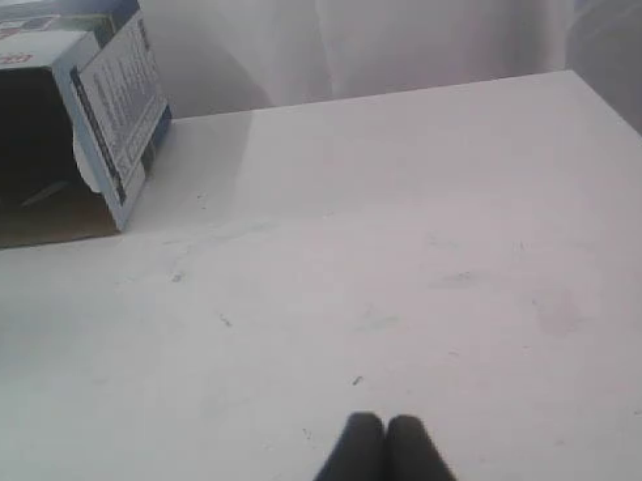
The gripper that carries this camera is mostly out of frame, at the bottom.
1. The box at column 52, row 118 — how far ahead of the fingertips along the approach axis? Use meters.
The box at column 52, row 118 is 0.353 m ahead.
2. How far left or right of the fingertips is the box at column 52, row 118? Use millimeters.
Maybe 219 mm left.
